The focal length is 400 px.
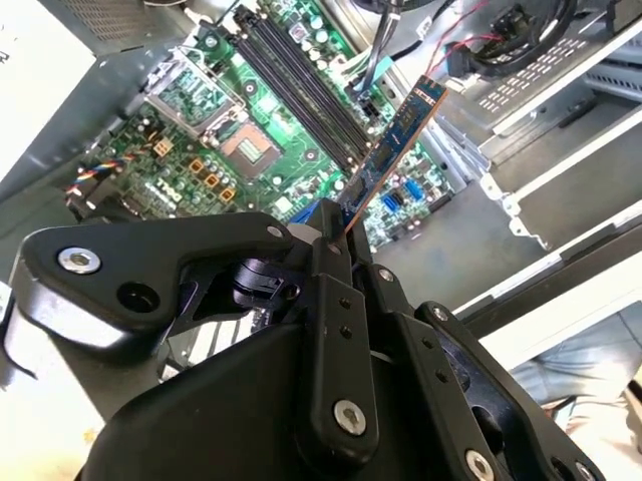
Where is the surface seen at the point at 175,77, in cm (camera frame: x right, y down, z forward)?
(-11.0, -12.3, 29.9)

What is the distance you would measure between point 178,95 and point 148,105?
0.027 metres

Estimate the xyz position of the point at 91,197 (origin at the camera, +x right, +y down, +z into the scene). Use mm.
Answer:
(-183, -34, 315)

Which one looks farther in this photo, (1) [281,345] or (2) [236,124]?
(2) [236,124]

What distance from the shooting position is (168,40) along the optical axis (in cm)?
27.4

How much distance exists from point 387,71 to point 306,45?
0.073 metres

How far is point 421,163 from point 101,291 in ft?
1.074

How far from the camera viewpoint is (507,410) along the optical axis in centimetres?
9.0

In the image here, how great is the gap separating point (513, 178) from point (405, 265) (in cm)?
11.9

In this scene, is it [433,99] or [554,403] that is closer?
[433,99]

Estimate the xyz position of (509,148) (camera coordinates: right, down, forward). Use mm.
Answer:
(174, -84, 362)

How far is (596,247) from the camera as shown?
22.4 centimetres

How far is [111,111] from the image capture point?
12.19 inches

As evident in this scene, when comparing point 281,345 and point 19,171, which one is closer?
point 281,345

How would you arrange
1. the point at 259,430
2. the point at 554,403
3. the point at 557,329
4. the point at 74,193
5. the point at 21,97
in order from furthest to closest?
1. the point at 554,403
2. the point at 557,329
3. the point at 74,193
4. the point at 21,97
5. the point at 259,430

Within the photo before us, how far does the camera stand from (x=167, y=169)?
0.353m

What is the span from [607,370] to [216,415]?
1006 millimetres

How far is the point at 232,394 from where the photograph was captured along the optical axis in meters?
0.065

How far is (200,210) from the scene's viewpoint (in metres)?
0.382

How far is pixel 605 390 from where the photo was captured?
84.2cm

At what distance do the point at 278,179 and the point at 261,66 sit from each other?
0.097m

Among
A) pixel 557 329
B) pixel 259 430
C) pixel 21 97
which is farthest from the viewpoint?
pixel 557 329

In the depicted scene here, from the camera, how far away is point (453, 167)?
371 millimetres
